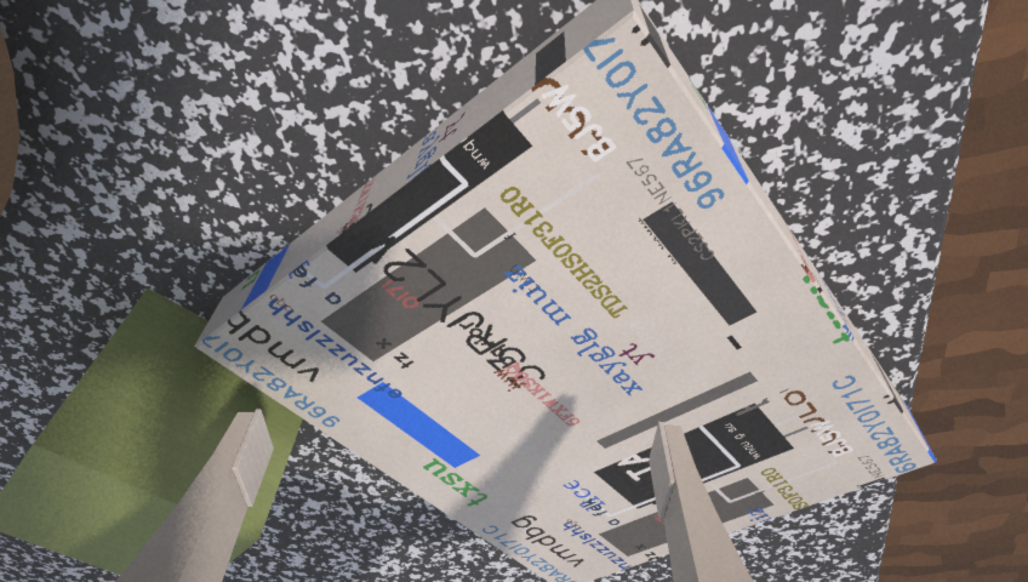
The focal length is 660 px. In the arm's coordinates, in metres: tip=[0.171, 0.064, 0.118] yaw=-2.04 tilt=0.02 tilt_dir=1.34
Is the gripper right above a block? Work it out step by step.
Block: pixel (137, 443)
Going straight down, the gripper lands at: (474, 321)
Gap right in the image ≈ -0.084 m
Gap up in the image ≈ -0.026 m
Image right, in the arm's axes = (cos(yaw), sin(yaw)) = (cos(-2.04), sin(-2.04)) = (-0.452, -0.892)
Image up, in the arm's axes = (-sin(yaw), cos(yaw)) = (0.892, -0.452)
Move = gap right × image right + gap up × image up = -0.084 × (-0.452, -0.892) + (-0.026) × (0.892, -0.452) = (0.015, 0.087) m
Goal = tip + move = (0.171, 0.064) + (0.015, 0.087) = (0.186, 0.151) m
Length of the move = √(0.015² + 0.087²) = 0.088 m
Lined up (within 0.02 m)? 0.088 ≥ 0.02, so no
